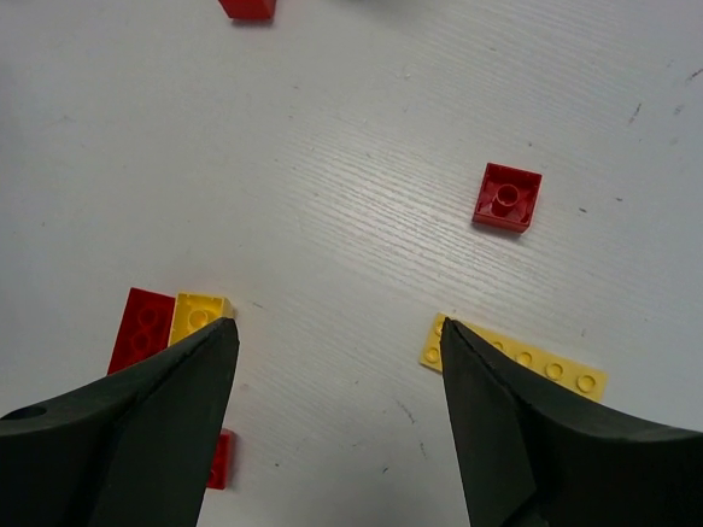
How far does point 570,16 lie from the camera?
30.3 centimetres

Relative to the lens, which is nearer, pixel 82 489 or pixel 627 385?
pixel 82 489

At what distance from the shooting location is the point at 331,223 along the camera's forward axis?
30.6cm

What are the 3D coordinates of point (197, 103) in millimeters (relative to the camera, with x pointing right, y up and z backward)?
(-108, 112, -335)

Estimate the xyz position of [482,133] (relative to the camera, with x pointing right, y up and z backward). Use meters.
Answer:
(0.083, 0.083, -0.300)

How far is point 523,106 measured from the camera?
0.980 ft

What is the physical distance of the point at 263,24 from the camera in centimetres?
33.6

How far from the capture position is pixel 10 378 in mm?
325

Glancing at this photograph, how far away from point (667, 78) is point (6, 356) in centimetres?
47.2

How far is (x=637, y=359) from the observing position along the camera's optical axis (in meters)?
0.27

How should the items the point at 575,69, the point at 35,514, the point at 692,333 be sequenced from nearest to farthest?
the point at 35,514 < the point at 692,333 < the point at 575,69

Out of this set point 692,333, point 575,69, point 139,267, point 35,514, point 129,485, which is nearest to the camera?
point 35,514

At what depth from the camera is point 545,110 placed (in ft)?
0.97

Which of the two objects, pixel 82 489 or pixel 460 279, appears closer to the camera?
pixel 82 489

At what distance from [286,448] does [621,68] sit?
12.42 inches

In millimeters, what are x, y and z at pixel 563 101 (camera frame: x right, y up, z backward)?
(133, 101, -295)

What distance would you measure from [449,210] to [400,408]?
12.5 centimetres

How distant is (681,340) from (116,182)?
376 mm

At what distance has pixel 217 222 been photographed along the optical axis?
31.9 cm

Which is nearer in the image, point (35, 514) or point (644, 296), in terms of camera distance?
point (35, 514)

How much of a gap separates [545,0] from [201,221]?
0.27 m

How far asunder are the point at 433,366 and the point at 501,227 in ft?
0.30

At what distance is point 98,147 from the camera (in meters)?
0.34
